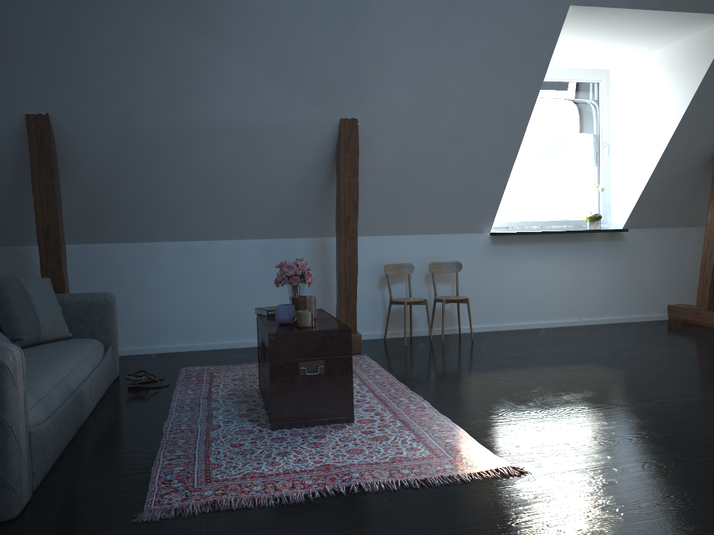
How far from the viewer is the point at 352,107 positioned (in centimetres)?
472

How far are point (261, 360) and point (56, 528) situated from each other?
1.65 metres

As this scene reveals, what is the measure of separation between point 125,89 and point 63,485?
2.83 metres

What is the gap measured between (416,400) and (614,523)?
160cm

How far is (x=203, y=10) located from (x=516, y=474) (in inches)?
133

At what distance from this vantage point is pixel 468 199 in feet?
18.3

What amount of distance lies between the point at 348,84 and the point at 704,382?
10.2 ft

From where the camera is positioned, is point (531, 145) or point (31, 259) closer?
point (31, 259)

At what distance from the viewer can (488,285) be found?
595 centimetres

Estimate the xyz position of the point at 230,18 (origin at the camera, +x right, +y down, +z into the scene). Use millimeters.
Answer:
(-837, -1649, 4089)

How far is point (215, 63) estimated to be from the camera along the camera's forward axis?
14.1 ft

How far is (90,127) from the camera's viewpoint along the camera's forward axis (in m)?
4.44

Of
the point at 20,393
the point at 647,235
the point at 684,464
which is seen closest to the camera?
the point at 20,393

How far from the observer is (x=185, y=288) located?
5.33 metres

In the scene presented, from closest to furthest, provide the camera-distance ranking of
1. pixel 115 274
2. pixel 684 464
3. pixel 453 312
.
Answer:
pixel 684 464 < pixel 115 274 < pixel 453 312

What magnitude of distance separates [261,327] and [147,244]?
85.6 inches

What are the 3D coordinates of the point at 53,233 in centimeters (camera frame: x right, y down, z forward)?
(-219, -25, 446)

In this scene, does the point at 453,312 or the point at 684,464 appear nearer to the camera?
the point at 684,464

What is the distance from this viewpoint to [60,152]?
453cm

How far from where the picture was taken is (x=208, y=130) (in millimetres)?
4627

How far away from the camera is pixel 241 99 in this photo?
4.50 metres

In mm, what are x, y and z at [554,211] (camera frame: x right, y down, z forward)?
(6940, -1971, 21708)

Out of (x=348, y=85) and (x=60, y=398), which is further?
(x=348, y=85)
